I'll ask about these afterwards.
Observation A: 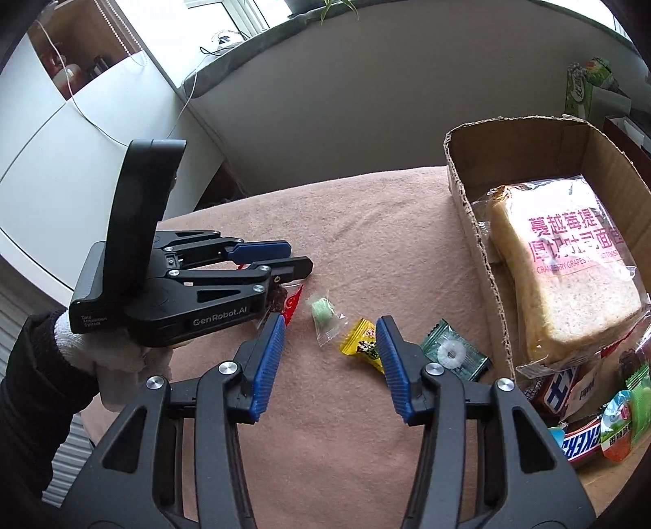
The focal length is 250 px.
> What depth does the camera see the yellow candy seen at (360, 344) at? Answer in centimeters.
15.4 centimeters
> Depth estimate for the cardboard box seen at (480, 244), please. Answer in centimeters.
10.3 centimeters
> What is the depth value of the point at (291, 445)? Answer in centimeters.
13.6 centimeters
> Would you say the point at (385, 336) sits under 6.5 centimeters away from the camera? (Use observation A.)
No
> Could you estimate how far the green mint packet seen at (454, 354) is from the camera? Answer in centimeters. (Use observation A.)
13.1 centimeters
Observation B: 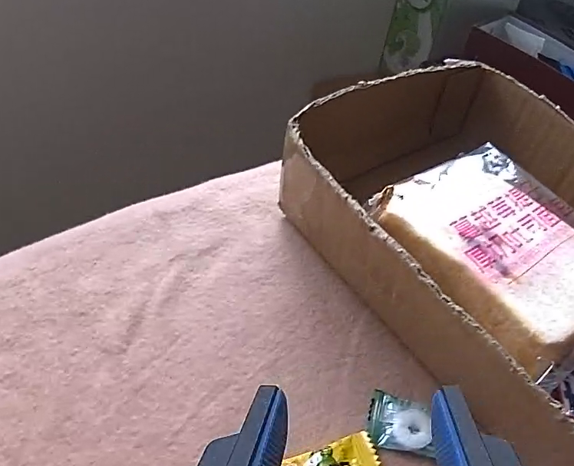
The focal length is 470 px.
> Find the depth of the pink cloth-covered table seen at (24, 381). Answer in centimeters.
18.8 centimeters
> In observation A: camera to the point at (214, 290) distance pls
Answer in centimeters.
12.9 centimeters
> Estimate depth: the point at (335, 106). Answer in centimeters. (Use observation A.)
57.2 centimeters
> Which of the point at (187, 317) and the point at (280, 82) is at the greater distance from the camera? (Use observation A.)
The point at (280, 82)
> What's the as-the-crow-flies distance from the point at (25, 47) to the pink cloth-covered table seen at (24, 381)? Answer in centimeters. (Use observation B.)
50.2 centimeters
